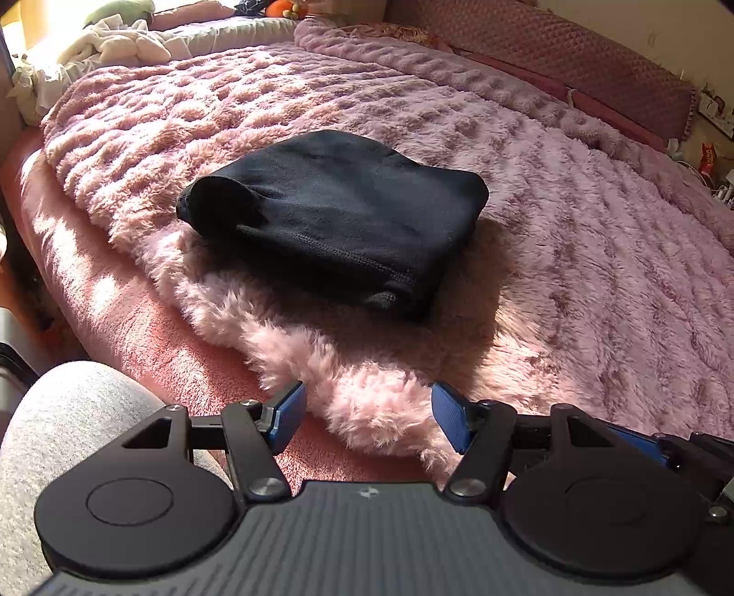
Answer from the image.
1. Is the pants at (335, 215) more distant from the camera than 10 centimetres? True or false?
true
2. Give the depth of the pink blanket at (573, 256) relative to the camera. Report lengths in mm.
It's 334 millimetres away.
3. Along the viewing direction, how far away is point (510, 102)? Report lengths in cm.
76 centimetres.
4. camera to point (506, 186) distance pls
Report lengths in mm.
Point (506, 186) sits about 414 millimetres away.
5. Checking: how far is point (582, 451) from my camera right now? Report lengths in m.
About 0.06 metres from the camera.
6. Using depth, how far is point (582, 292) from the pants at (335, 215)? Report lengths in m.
Around 0.25 metres, point to point.
